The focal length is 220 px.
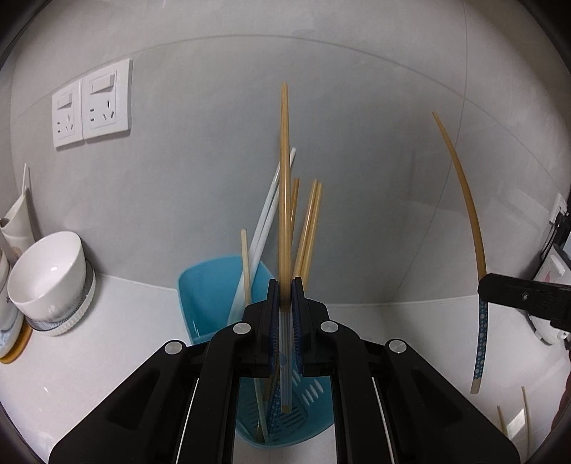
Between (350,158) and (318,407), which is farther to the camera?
(350,158)

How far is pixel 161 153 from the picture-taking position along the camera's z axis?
7.78 inches

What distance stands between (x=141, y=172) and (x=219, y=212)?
0.107 metres

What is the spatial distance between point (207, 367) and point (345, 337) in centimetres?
4.8

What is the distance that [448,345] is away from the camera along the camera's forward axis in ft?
0.822

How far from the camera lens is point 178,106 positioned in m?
0.173

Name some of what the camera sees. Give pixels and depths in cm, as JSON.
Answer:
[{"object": "white table", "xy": [117, 332], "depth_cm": 22.1}, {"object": "striped-handled chopstick", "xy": [284, 221], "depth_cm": 12.9}, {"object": "blue holder", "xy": [210, 289], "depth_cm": 19.5}]

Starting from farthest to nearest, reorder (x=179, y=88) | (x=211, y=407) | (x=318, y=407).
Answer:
(x=179, y=88), (x=318, y=407), (x=211, y=407)

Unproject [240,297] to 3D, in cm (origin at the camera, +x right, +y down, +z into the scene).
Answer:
(-3.8, 5.6, 18.8)

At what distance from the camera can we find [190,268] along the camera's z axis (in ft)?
0.574

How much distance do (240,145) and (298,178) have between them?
0.067m

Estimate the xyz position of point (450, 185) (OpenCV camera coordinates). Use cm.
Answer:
(21.5, -6.3, 21.6)

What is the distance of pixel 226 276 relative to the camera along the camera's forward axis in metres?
0.198

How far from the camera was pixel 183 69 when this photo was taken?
0.495ft

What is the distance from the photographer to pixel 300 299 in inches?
3.89

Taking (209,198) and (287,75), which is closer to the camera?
(287,75)

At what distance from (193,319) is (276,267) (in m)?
0.137

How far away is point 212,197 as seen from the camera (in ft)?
0.747
